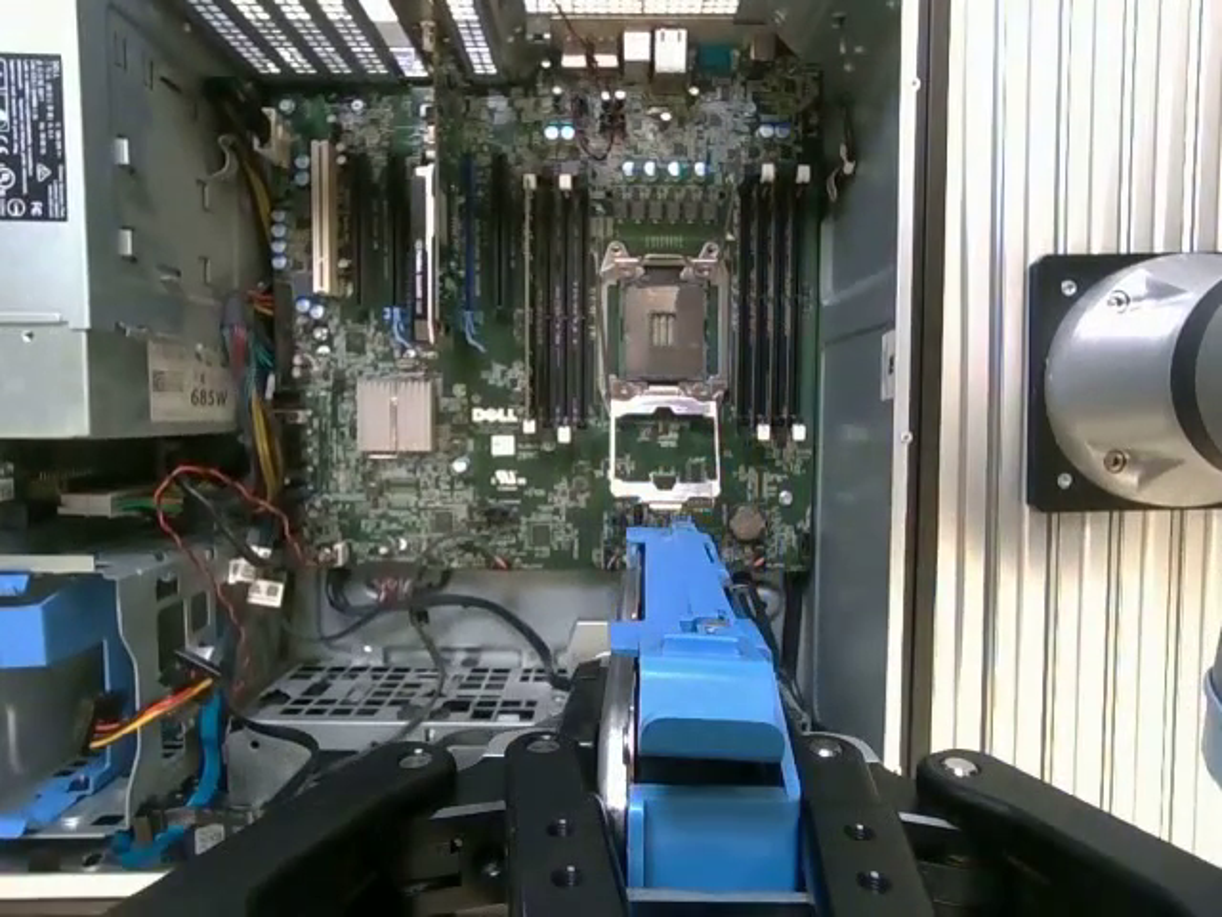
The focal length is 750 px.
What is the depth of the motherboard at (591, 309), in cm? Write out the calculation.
Actual size: about 31.2 cm
Edges: (287, 309), (814, 309)
Size in pixels = 814 - 287 = 527 px
Distance = focal length * actual size / size in pixels = 750 * 31.2 / 527 = 44.4 cm
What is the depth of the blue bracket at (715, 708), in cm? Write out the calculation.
Actual size: about 1.9 cm
Edges: (637, 714), (782, 703)
Size in pixels = sqrt((782 - 637)^2 + (714 - 703)^2) = 145 px
Distance = focal length * actual size / size in pixels = 750 * 1.9 / 145 = 9.8 cm
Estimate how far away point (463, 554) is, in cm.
45.3
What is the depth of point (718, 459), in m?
0.42
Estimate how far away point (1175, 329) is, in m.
0.38
